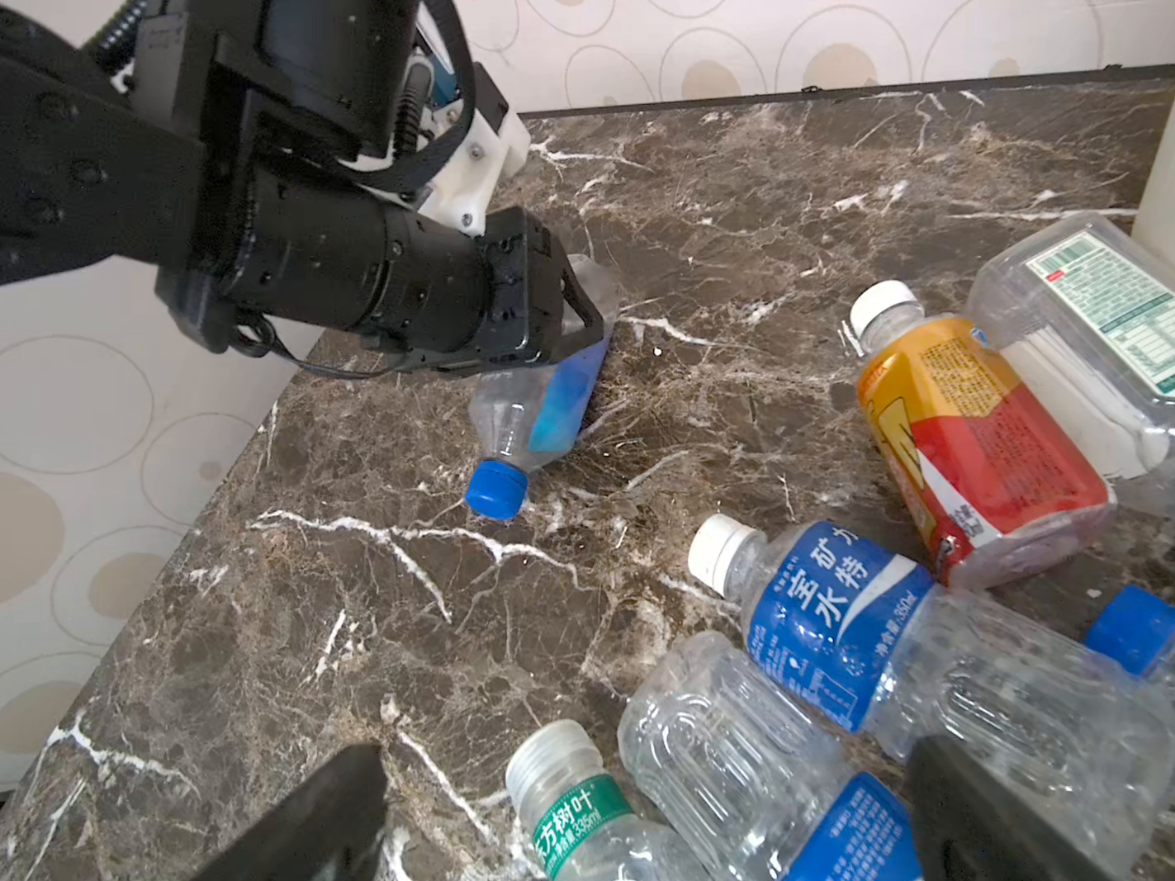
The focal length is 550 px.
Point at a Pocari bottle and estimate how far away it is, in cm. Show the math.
Position in the image: (793, 826)
Edges: (709, 871), (848, 766)
Size in the image = sqrt((848 - 709)**2 + (871 - 766)**2) = 174 px
Actual size ~ 5.7 cm
Depth = focal length * actual size / size in the image = 550 * 5.7 / 174 = 18.0 cm
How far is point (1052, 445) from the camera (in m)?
0.197
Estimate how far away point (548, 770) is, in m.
0.230
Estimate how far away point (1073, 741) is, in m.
0.158
